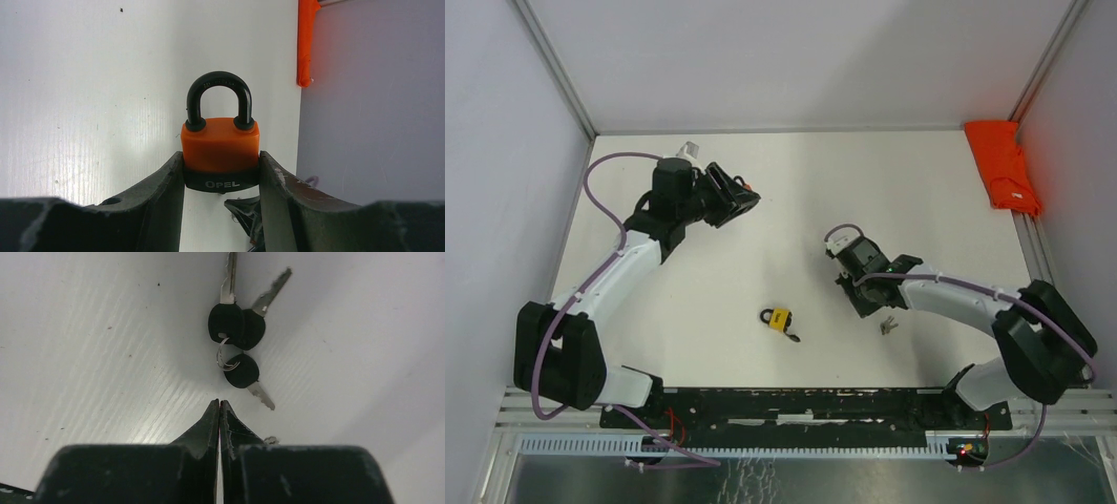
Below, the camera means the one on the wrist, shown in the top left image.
[INFO] the orange padlock at (220, 144) physical width: 1.6in.
